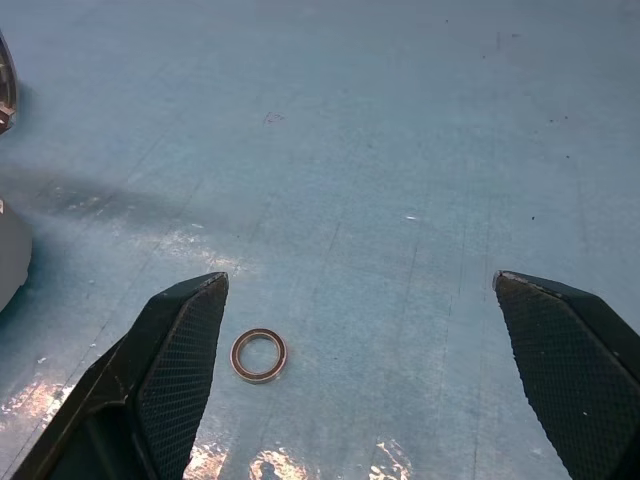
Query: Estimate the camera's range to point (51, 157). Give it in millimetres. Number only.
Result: 217
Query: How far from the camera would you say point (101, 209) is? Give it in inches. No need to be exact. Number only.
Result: 8
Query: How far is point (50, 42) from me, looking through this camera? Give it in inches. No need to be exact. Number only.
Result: 11
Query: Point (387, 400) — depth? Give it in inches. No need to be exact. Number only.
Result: 6
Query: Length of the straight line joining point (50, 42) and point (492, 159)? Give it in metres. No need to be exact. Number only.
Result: 0.32
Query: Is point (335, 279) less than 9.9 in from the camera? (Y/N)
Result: Y
